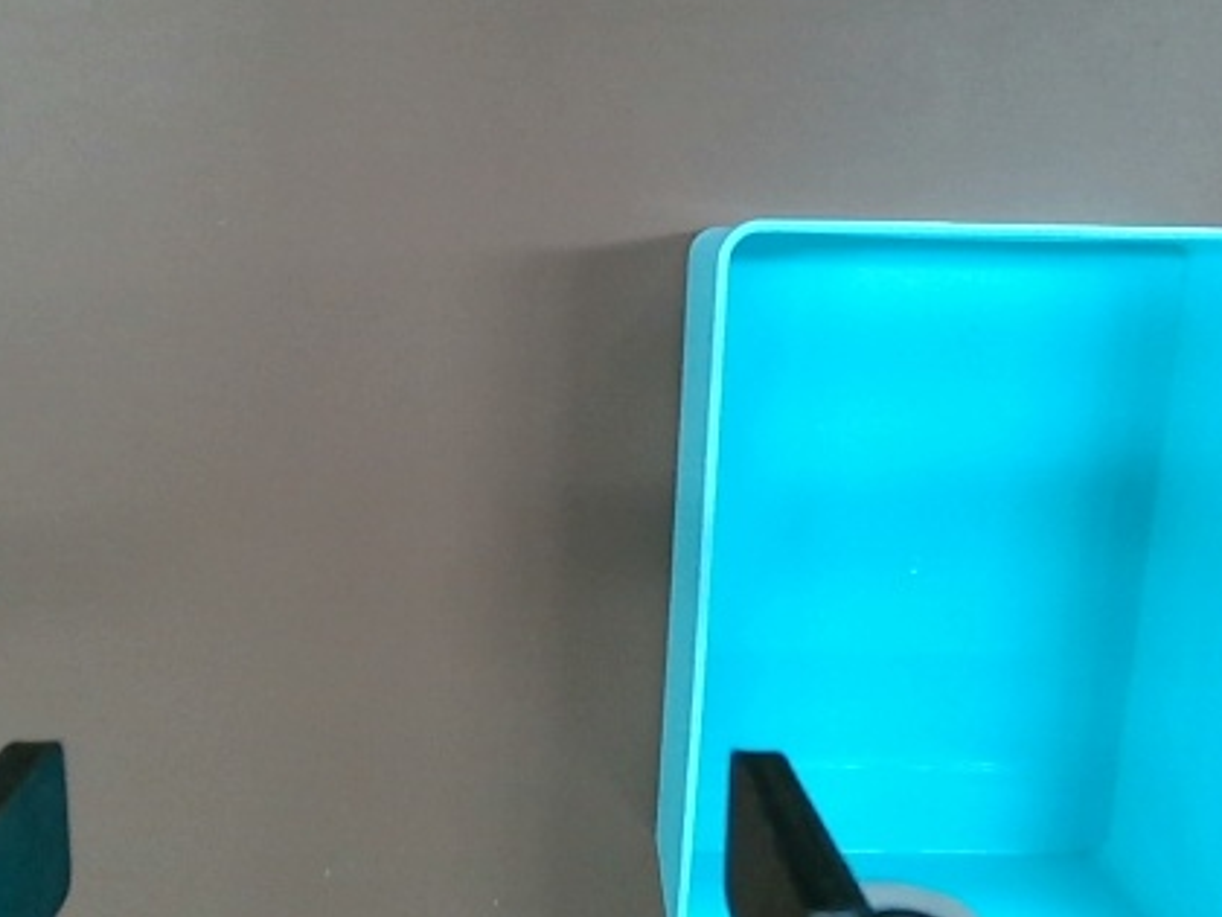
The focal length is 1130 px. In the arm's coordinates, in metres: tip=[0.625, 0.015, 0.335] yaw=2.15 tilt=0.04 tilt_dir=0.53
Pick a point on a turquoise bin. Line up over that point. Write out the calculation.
Turquoise bin: at (1019, 484)
Where the gripper would land: (450, 380)
Offset right in the picture: about 0.256 m
Offset up in the picture: about -0.053 m
Picture right, in the arm's axes = (cos(yaw), sin(yaw)) = (cos(2.15), sin(2.15)) = (-0.547, 0.837)
Picture up, in the arm's axes = (-sin(yaw), cos(yaw)) = (-0.837, -0.547)
Move = offset right * picture right + offset up * picture up = 0.256 * (-0.547, 0.837) + (-0.053) * (-0.837, -0.547) = (-0.096, 0.243) m
Goal = tip + move = (0.625, 0.015) + (-0.096, 0.243) = (0.529, 0.258) m
Distance to move = sqrt((-0.096)^2 + 0.243^2) = 0.261 m
Lined up already (within 0.02 m)? 0.261 >= 0.02, so no
